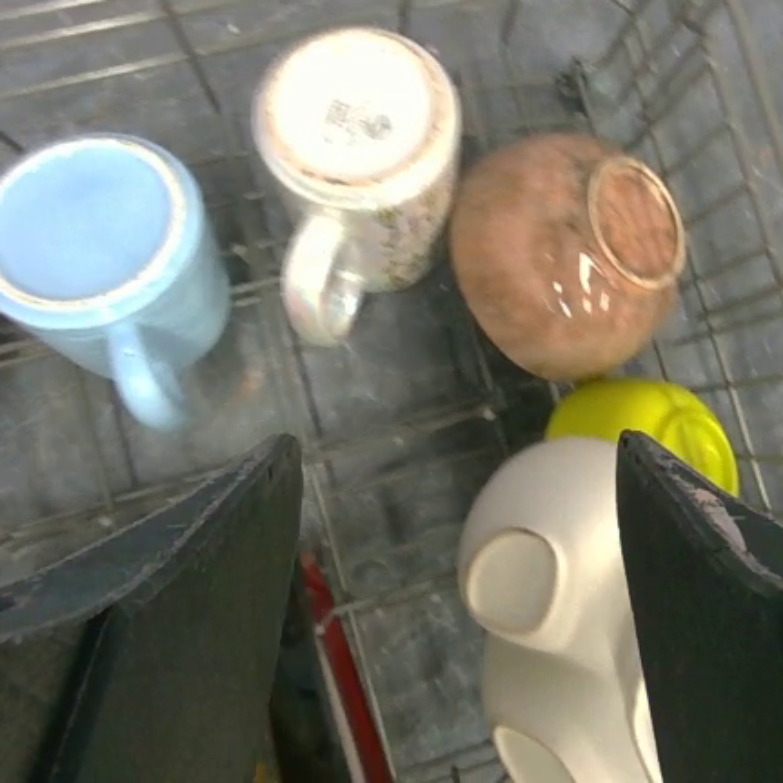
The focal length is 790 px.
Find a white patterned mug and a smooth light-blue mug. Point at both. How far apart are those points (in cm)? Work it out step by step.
White patterned mug: pixel (356, 129), depth ≈ 32.7 cm
Smooth light-blue mug: pixel (99, 257), depth ≈ 34.4 cm
Offset in the image plane ≈ 12.7 cm
Depth offset = 34.4 - 32.7 = 1.7 cm
Total distance = √(offset in the image plane² + depth offset²) = √(12.7² + 1.7²) = 12.8 cm
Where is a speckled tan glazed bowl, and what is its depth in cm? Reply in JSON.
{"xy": [565, 247], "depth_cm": 35.2}
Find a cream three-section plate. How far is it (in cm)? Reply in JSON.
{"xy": [556, 602], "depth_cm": 32.5}
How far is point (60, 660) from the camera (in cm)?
6.0
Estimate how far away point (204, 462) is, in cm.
45.8
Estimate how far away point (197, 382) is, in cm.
46.2
